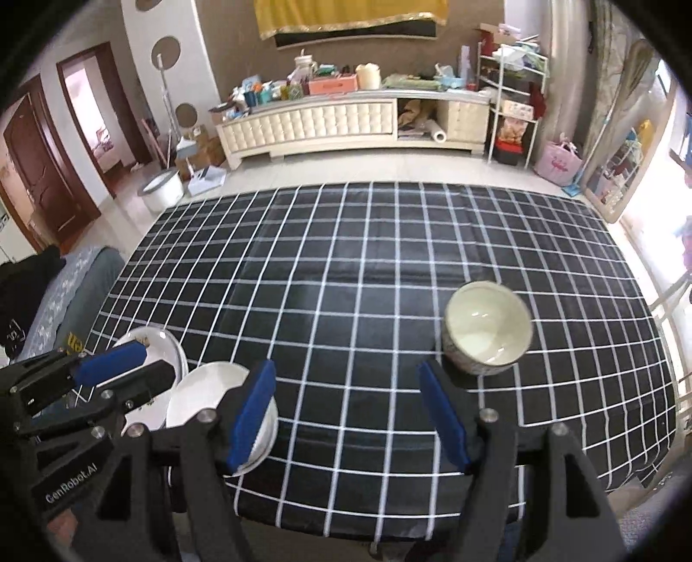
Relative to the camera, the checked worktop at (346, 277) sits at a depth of 36 cm.
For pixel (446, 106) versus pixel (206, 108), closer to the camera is pixel (446, 106).
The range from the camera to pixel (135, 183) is 200 cm.
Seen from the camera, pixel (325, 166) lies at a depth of 140 cm.
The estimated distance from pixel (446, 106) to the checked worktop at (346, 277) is 151 cm.
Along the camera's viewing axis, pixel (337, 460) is 23 cm out.
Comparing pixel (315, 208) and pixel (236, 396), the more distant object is pixel (315, 208).
